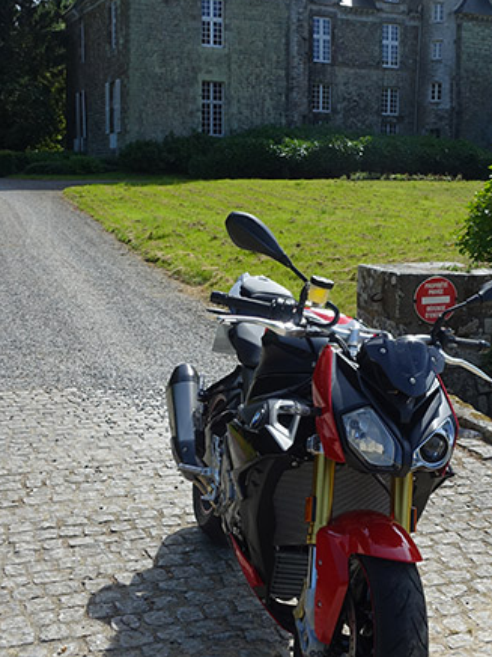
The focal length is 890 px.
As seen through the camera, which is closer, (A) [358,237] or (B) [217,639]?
(B) [217,639]

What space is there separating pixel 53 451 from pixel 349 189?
2035 cm

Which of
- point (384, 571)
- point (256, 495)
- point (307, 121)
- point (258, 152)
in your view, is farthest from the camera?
point (307, 121)

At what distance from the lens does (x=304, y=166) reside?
3168 cm

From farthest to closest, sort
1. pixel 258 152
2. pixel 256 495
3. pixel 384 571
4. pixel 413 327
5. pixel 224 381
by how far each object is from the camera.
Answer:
pixel 258 152
pixel 413 327
pixel 224 381
pixel 256 495
pixel 384 571

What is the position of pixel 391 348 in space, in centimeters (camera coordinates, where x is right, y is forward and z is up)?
(42, 254, -6)

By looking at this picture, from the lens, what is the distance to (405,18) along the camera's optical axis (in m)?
41.4

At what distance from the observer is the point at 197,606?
12.2ft

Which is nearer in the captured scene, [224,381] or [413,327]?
[224,381]

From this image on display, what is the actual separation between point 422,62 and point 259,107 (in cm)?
965

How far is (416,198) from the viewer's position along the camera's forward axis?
73.1 ft

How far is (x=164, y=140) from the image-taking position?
111 feet

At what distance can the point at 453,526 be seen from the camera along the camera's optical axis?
14.8 ft

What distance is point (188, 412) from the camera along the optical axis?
163 inches

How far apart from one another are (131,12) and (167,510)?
32736 millimetres

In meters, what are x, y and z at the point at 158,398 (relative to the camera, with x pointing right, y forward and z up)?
(-0.67, 6.88, -0.54)

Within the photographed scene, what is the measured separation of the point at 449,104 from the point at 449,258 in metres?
33.0

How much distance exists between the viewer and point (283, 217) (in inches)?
694

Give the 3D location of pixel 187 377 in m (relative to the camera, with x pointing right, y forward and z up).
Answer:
(-0.28, 4.30, -0.24)

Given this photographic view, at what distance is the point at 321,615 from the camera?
8.45 ft

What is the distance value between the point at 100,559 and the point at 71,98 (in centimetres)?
4144

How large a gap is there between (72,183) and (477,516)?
1003 inches

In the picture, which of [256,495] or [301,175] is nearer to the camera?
[256,495]
